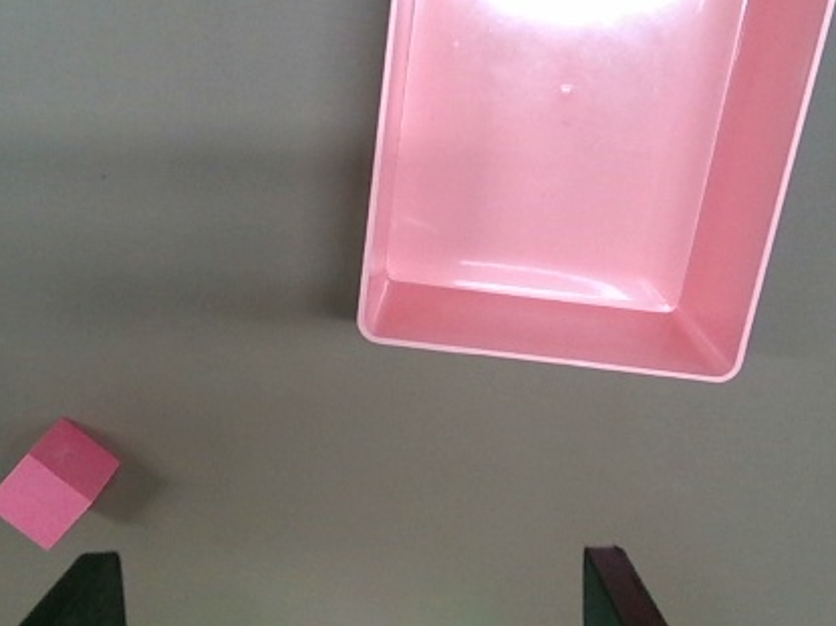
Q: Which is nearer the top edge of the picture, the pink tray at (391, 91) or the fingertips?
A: the pink tray at (391, 91)
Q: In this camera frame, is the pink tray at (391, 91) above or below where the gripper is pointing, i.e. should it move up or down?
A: up
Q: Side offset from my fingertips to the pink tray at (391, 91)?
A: 6mm right
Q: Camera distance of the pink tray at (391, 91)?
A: approximately 467mm
